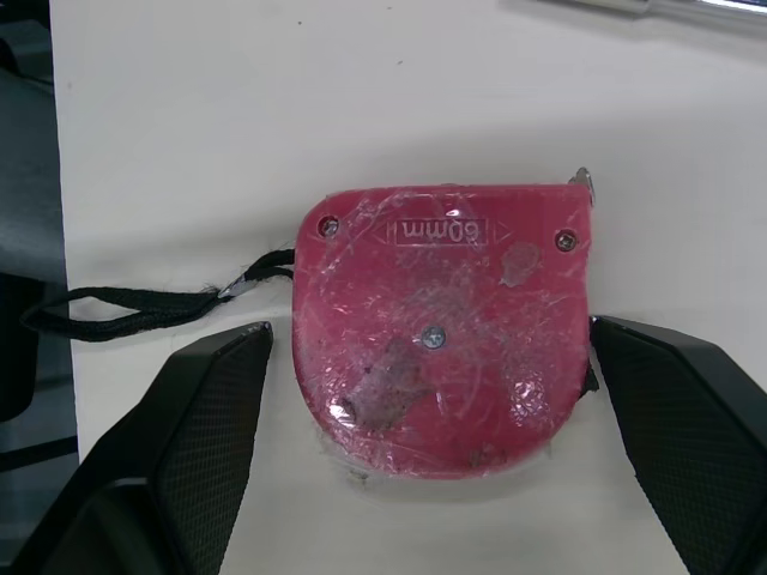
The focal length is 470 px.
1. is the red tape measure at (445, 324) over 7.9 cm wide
nope
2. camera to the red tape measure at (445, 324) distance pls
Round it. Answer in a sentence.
The distance between the lens and the red tape measure at (445, 324) is 9 cm.
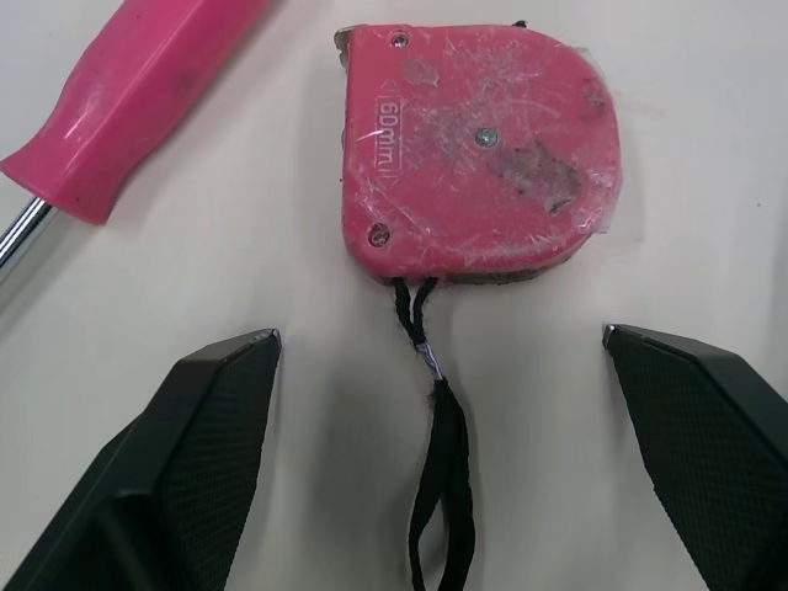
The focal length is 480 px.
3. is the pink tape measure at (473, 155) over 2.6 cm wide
yep
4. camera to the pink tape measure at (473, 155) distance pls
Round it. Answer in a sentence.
The distance between the lens and the pink tape measure at (473, 155) is 9 cm.
